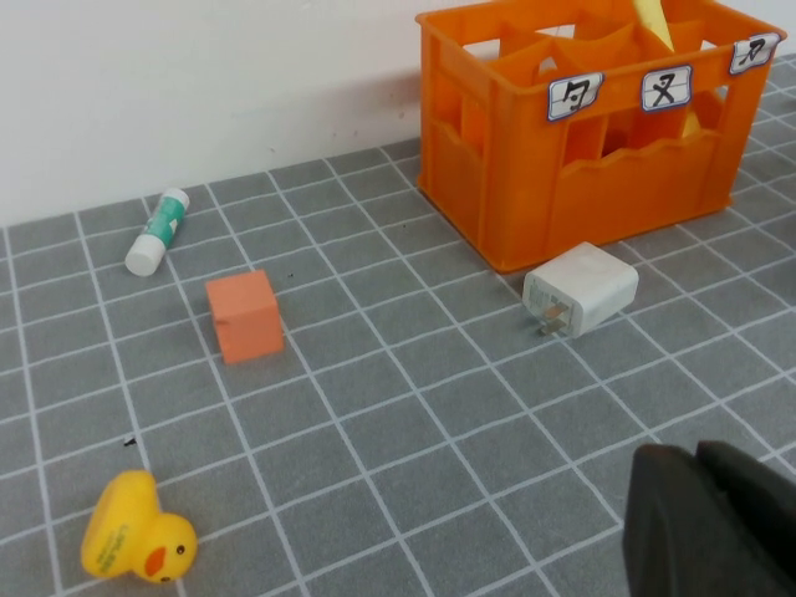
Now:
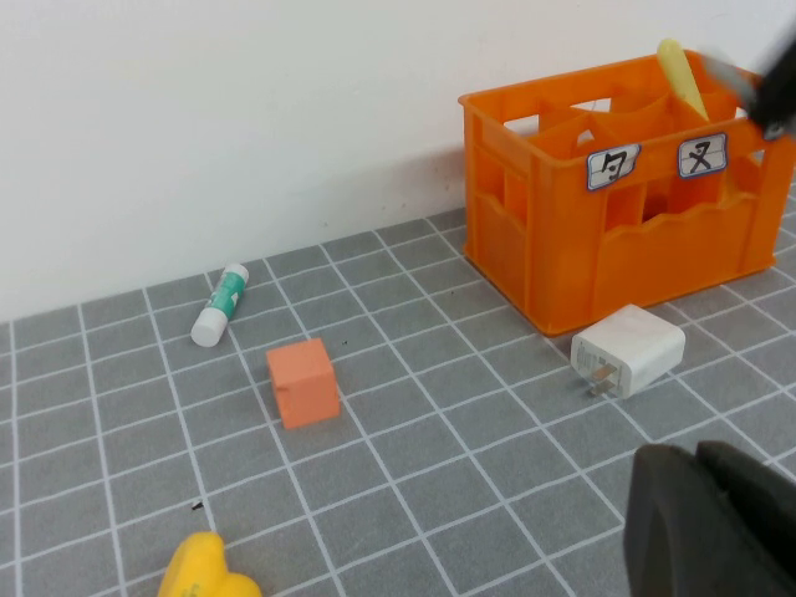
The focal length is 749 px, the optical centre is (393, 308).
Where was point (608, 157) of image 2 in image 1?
[571, 85]
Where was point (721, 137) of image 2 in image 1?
[687, 69]
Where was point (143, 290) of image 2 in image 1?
[75, 214]
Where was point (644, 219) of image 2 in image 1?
[604, 154]
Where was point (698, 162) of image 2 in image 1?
[661, 95]
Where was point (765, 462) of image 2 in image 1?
[711, 403]
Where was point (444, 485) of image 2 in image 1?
[390, 423]
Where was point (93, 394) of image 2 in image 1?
[20, 324]
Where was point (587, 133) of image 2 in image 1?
[550, 60]
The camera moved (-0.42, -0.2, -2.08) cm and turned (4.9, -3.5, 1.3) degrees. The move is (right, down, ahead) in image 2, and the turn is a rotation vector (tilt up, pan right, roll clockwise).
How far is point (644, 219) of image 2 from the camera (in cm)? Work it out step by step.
Same point in image 1: (604, 154)
Lens distortion: small
Without the rotation = (604, 154) rotated by (-4.9, 3.5, -1.3) degrees = (648, 212)
Shift in y = 212 - 219 = -7 px, too small to triangulate
Depth ≈ 54.9 cm
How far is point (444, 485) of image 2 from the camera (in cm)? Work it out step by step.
Same point in image 1: (390, 423)
Lens distortion: small
Without the rotation = (390, 423) rotated by (-4.9, 3.5, -1.3) degrees = (440, 489)
Shift in x = 440 - 444 = -4 px, too small to triangulate
Depth ≈ 44.3 cm
